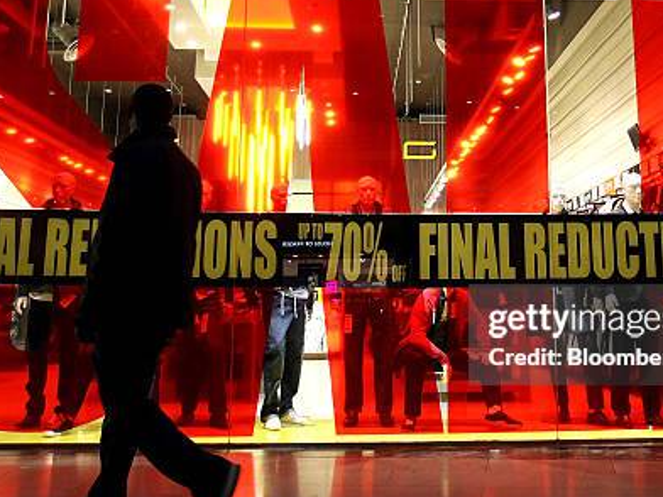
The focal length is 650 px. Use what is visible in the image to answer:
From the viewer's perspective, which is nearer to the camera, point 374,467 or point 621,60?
point 374,467

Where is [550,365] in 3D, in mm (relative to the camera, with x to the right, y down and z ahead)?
(1223, 655, 3583)

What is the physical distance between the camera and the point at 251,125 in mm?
3907

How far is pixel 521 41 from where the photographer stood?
3903 millimetres

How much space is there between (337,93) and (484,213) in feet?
3.81

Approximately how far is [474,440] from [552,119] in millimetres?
1922

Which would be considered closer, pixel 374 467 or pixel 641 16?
pixel 374 467

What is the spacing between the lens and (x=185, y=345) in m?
3.71

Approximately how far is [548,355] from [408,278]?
0.90 m

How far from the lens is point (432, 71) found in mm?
3921

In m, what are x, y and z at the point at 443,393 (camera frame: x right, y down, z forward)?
(0.63, 0.81, 3.65)

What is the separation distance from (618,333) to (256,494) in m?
2.18

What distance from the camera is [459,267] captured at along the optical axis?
3551 millimetres

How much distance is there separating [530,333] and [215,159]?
2.06 metres

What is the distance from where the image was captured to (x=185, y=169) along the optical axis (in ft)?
6.66

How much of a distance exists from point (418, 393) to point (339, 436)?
1.64 feet

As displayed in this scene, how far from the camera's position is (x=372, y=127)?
3922 mm

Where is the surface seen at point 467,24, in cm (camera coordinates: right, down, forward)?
(86, -141, 399)

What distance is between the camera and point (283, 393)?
378 centimetres

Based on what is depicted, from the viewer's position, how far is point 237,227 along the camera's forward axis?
3614 millimetres
